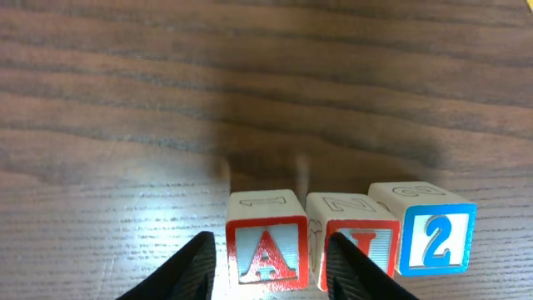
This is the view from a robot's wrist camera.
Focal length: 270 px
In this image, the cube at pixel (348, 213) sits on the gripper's right.
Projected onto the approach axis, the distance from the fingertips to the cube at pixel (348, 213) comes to 0.4 inches.
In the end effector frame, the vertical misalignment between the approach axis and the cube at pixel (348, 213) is 0.2 inches up.
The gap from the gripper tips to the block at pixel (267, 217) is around 0.5 inches.
